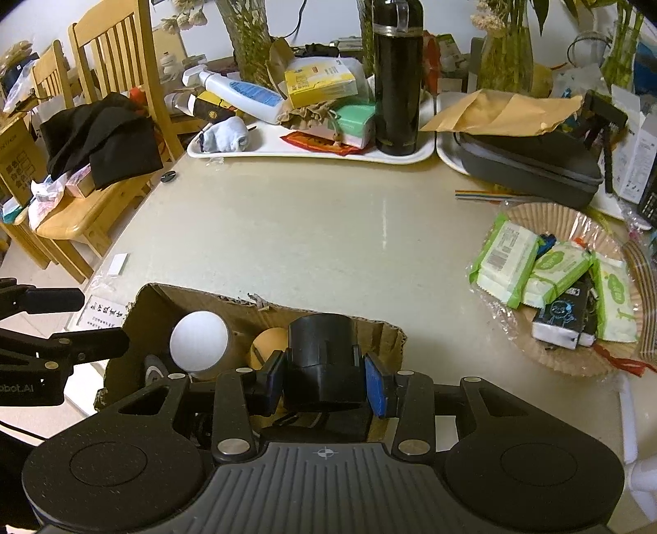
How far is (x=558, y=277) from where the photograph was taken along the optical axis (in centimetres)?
22.8

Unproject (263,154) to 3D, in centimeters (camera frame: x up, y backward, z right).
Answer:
(19.9, -43.3, -9.5)

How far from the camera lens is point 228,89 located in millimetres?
457

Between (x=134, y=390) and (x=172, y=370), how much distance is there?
0.068 metres

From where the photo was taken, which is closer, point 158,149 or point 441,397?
point 441,397

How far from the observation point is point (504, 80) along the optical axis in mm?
369

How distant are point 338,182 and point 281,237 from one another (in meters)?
0.115

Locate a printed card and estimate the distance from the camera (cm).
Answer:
[102, 316], 32.9 cm

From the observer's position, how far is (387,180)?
0.393 meters

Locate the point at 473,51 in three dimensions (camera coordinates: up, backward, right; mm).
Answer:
(567, -522, 359)

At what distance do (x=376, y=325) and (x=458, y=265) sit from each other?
15.8 cm

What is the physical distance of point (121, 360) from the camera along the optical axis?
224mm

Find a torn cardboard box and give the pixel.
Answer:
(230,306)

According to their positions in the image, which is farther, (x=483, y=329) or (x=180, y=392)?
(x=483, y=329)

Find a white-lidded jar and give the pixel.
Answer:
(200, 334)

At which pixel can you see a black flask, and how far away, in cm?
[396, 76], 31.6 cm

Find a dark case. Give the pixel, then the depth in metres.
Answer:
[529, 162], 0.284 metres

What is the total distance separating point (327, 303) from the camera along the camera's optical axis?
307mm

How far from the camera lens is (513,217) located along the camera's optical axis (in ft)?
1.009

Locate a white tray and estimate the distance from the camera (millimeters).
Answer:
(274, 146), 462 millimeters

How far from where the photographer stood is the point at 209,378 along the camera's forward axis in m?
0.221

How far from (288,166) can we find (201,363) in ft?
1.068

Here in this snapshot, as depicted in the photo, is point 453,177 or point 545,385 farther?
point 453,177
